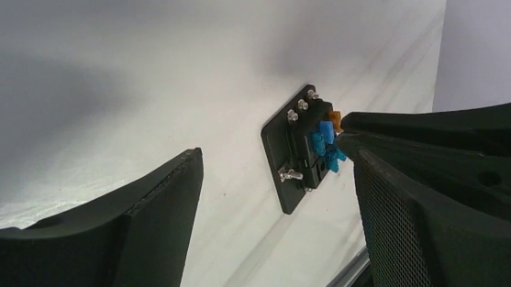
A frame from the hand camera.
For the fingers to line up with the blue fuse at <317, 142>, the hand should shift 3.6cm right.
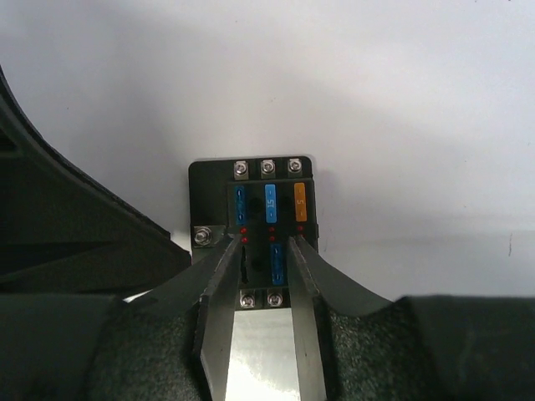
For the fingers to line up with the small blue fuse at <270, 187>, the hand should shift 0.6cm right.
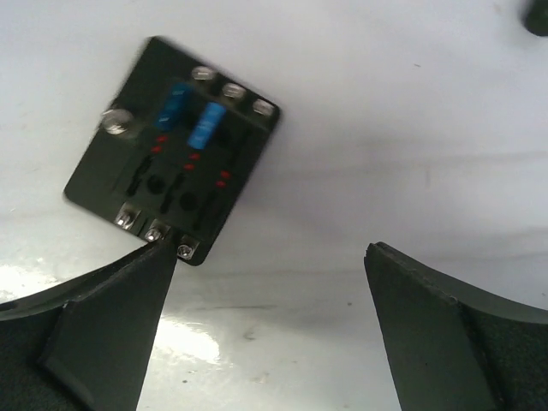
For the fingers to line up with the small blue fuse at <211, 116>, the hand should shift 2.4cm left.
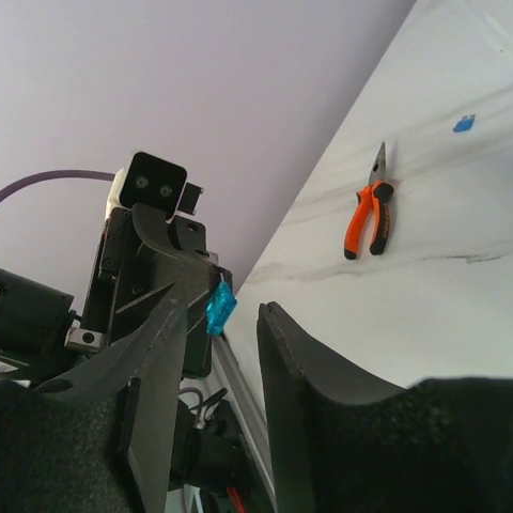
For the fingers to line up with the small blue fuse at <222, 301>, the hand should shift 0.3cm right.
